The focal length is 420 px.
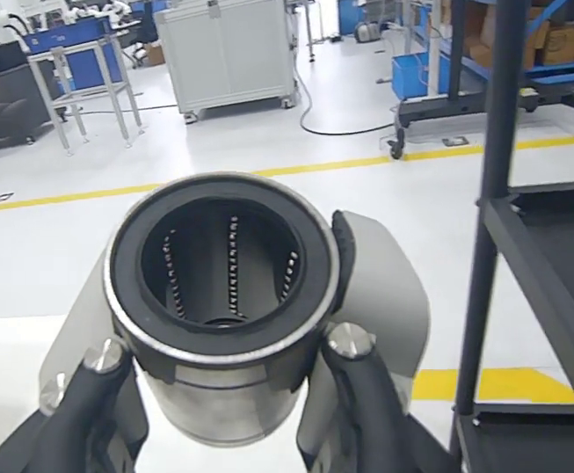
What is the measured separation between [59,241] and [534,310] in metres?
2.129

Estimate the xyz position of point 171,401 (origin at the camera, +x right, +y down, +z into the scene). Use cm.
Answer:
(-2.8, 3.9, 9.5)

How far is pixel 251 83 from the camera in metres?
3.124

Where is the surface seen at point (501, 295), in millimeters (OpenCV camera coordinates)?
(660, 189, 1385)

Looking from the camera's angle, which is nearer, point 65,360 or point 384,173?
point 65,360

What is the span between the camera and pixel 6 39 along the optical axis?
11.026 ft

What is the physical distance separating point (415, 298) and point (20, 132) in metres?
4.147

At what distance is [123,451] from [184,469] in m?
0.347

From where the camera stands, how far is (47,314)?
1.515 metres

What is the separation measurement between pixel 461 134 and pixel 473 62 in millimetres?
657

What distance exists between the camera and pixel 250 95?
3172mm

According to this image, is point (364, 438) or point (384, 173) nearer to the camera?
point (364, 438)

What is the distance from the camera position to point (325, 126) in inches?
110.96

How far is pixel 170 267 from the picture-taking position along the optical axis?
4.35 inches

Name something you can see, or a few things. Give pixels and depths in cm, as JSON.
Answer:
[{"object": "metal bearing sleeve", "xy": [224, 371], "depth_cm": 7.8}]

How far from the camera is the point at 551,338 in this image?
30.4 centimetres

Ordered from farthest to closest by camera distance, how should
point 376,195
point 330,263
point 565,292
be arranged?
point 376,195 → point 565,292 → point 330,263

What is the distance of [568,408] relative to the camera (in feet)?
1.966
